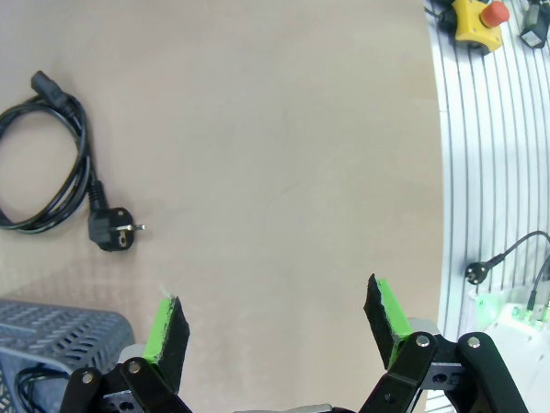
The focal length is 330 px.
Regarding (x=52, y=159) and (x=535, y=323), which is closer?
(x=52, y=159)

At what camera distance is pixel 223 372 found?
0.298 metres

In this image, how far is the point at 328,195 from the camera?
11.74 inches

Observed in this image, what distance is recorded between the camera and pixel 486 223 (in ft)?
1.529

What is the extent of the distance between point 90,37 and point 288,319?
346 millimetres

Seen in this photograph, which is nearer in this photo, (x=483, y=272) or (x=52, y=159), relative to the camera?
(x=52, y=159)

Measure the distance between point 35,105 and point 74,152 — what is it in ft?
0.227

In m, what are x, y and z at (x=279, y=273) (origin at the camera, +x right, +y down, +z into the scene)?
(0.004, 0.061, 0.298)

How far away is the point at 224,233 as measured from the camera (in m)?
0.293

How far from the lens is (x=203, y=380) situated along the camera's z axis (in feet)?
0.975

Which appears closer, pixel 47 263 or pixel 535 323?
pixel 47 263

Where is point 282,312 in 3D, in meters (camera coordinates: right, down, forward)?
(0.007, 0.098, 0.299)

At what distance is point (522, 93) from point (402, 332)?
602 mm

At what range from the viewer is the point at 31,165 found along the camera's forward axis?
27.6cm

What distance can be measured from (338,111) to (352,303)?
180mm

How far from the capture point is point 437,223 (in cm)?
30.7

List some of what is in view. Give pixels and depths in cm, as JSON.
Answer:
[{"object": "yellow emergency-stop button", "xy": [474, 20], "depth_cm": 39.5}]

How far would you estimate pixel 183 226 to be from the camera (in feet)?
0.952
